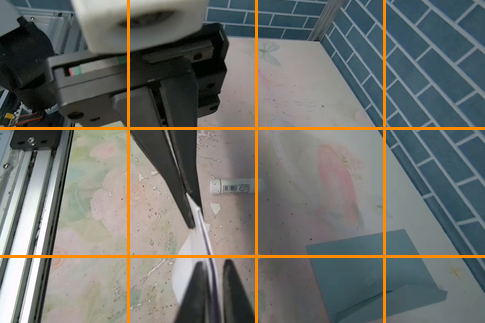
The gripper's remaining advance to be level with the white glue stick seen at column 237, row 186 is 25.1 centimetres.
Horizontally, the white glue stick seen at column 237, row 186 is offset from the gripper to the right.
